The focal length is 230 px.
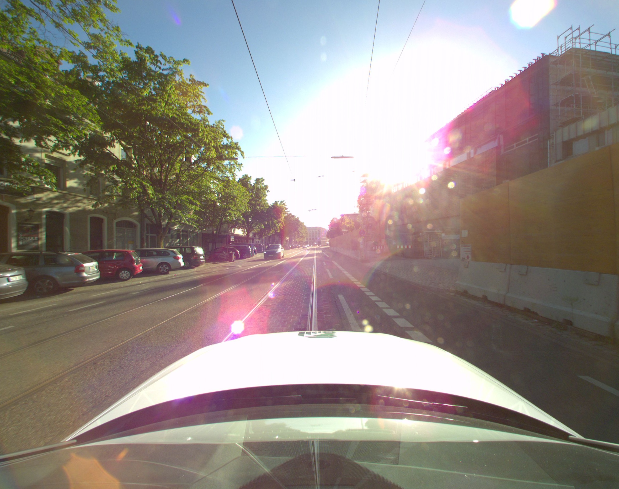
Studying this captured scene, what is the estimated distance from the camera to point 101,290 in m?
8.55

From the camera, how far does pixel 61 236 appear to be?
14.0 m

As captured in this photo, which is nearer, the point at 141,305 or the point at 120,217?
the point at 141,305

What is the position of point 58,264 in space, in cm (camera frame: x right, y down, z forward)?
(-905, 74, 821)

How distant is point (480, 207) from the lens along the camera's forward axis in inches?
264

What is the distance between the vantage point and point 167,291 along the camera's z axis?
7623mm

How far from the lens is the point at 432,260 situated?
60.2 feet

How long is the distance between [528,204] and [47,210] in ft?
70.2

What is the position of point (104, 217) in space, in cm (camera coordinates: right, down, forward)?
(-1495, -182, 1654)

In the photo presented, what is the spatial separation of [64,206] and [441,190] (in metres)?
42.6

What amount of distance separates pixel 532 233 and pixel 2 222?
2094 cm

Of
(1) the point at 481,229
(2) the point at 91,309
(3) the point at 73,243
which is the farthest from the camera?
(3) the point at 73,243

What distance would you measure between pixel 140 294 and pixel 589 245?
10.9 meters

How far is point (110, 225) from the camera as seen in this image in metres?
17.1

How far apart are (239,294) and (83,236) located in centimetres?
1518

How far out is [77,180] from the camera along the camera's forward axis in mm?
14821

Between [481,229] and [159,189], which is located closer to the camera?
[481,229]

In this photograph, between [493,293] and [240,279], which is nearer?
[493,293]

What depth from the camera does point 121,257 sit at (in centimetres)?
1102

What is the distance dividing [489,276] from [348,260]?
17157mm

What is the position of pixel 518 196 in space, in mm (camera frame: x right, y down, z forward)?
(4762, -1071, 5394)

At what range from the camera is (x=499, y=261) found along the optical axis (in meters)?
5.98

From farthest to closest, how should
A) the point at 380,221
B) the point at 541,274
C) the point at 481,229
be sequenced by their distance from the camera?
the point at 380,221, the point at 481,229, the point at 541,274
